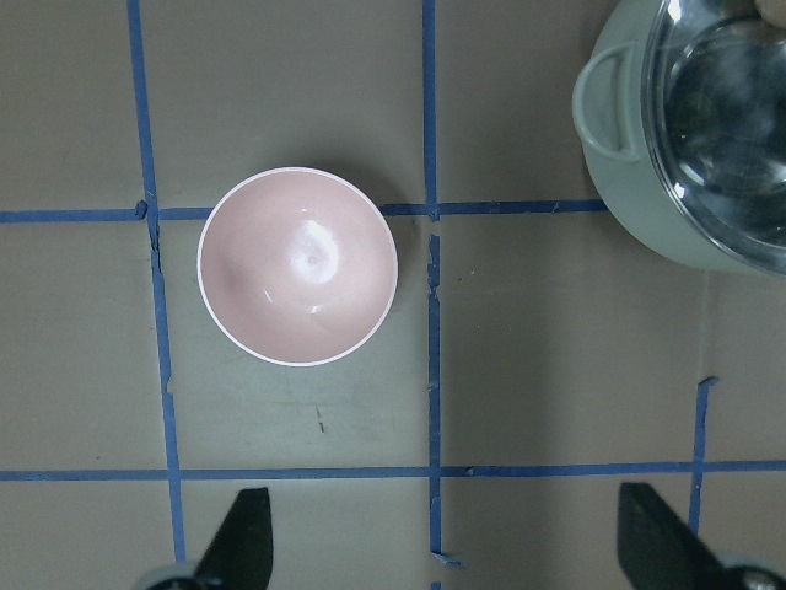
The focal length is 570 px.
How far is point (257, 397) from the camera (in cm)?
51.3
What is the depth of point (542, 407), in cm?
51.1
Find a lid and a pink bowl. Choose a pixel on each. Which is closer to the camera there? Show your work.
Lid: pixel (714, 98), depth ~ 42.4 cm
Pink bowl: pixel (299, 264), depth ~ 48.3 cm
Compare the depths: 42.4 < 48.3
Closer to the camera: lid
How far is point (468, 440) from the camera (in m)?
0.518
